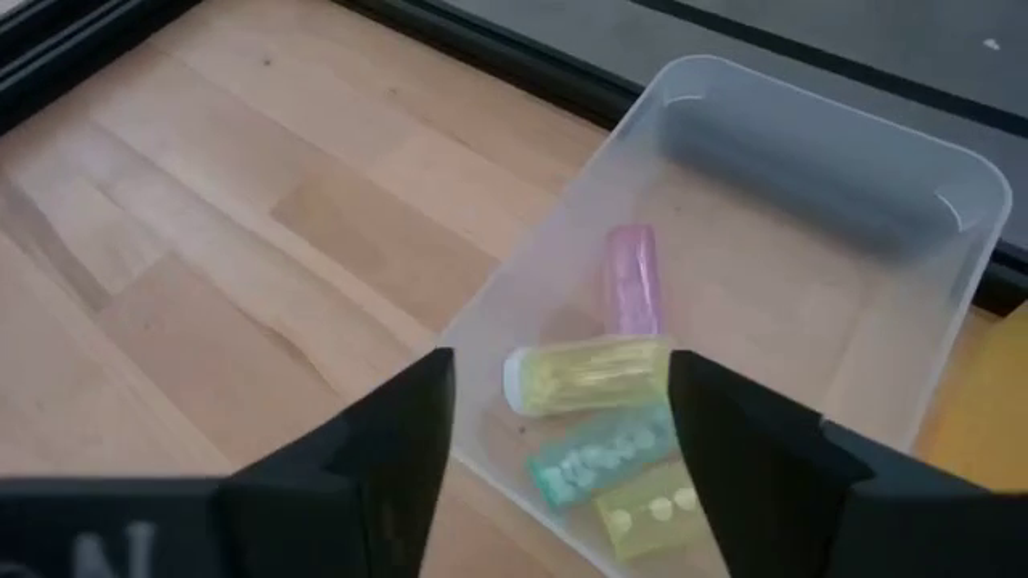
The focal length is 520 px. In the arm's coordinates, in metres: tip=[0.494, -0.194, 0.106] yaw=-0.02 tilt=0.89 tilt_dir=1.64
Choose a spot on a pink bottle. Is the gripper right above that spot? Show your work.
Pink bottle: at (630, 278)
Spot straight below the gripper: (577, 475)
Gap right in the image ≈ 0.029 m
Gap up in the image ≈ 0.087 m
Image right, in the arm's axes = (cos(yaw), sin(yaw)) = (cos(-0.02), sin(-0.02)) = (1.000, -0.020)
Image up, in the arm's axes = (-sin(yaw), cos(yaw)) = (0.020, 1.000)
Move = gap right * image right + gap up * image up = 0.029 * (1.000, -0.020) + 0.087 * (0.020, 1.000) = (0.031, 0.086) m
Goal = tip + move = (0.494, -0.194) + (0.031, 0.086) = (0.525, -0.108) m
Length of the move = sqrt(0.031^2 + 0.086^2) = 0.091 m
Lined up (within 0.02 m)? 0.091 >= 0.02, so no
